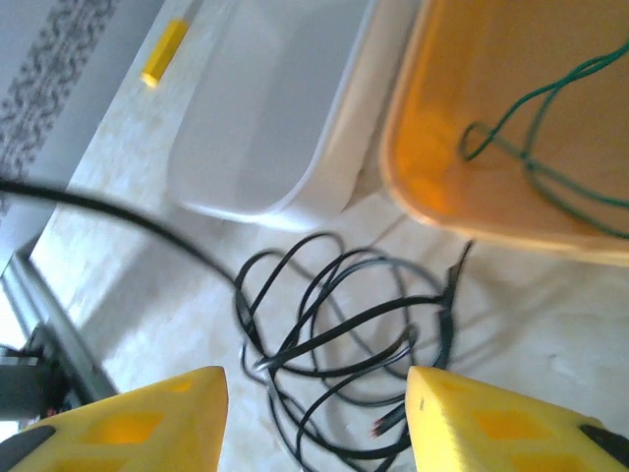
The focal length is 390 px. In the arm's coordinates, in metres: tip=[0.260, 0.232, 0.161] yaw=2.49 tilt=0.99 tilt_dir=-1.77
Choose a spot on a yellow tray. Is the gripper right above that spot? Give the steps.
Yellow tray: at (479, 53)
Going straight down, the gripper lands at: (468, 395)
Offset right in the picture ~ 0.043 m
Offset up in the picture ~ 0.214 m
Picture right, in the arm's axes = (cos(yaw), sin(yaw)) = (cos(2.49), sin(2.49)) = (-0.795, 0.606)
Picture up, in the arm's axes = (-sin(yaw), cos(yaw)) = (-0.606, -0.795)
Move = offset right * picture right + offset up * picture up = 0.043 * (-0.795, 0.606) + 0.214 * (-0.606, -0.795) = (-0.164, -0.144) m
New position = tip + move = (0.260, 0.232) + (-0.164, -0.144) = (0.096, 0.088) m
Distance to move = sqrt((-0.164)**2 + (-0.144)**2) = 0.218 m
Lined up (within 0.02 m)? 0.218 >= 0.02, so no
